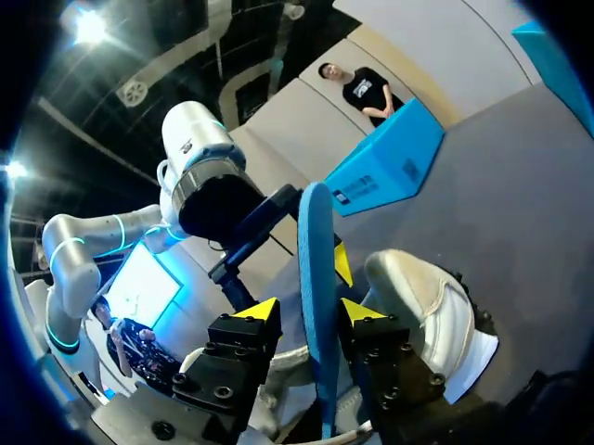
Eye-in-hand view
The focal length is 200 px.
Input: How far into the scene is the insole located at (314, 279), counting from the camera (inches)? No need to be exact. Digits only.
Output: 3
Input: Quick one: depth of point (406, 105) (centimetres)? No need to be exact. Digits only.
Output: 41
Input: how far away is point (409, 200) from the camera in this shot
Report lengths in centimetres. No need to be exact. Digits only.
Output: 37
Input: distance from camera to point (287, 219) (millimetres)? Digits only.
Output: 1685
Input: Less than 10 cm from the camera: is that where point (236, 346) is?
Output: yep
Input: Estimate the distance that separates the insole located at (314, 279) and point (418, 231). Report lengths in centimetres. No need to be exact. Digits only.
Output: 26
